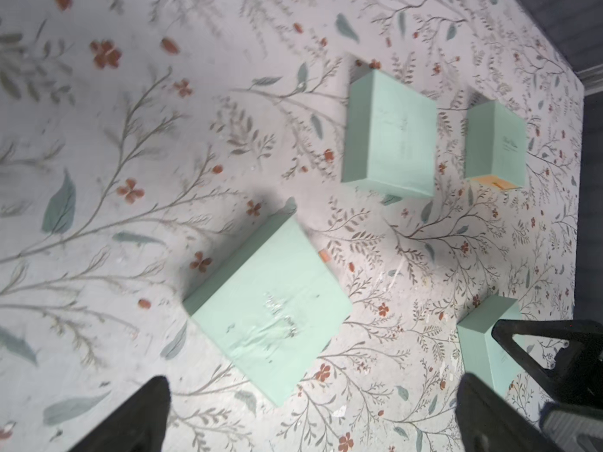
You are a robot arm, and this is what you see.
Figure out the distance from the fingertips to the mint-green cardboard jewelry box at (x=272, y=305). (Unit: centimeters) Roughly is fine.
11 cm

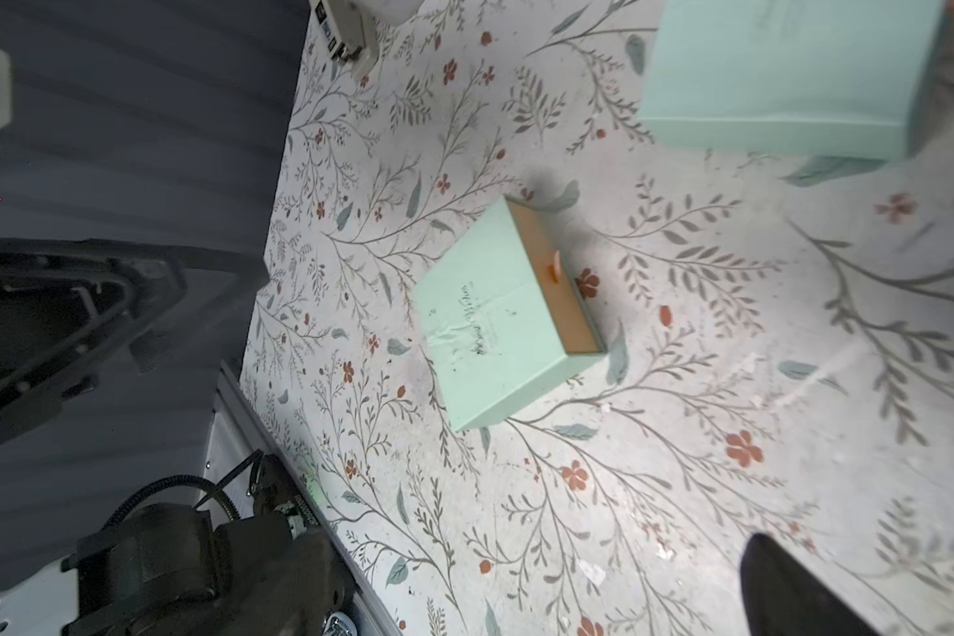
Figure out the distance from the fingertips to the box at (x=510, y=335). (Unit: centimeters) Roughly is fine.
13 cm

